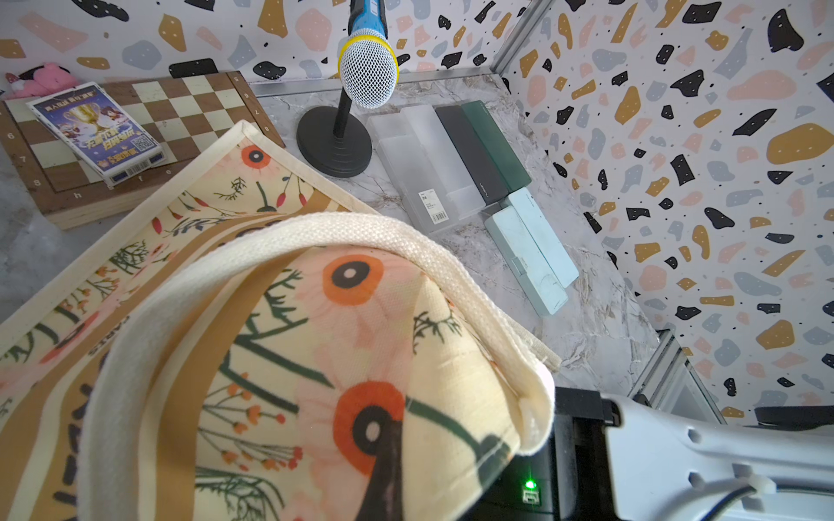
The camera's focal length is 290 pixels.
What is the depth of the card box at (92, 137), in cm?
27.2
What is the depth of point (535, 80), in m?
0.694
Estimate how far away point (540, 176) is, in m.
0.663
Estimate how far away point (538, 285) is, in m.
0.515
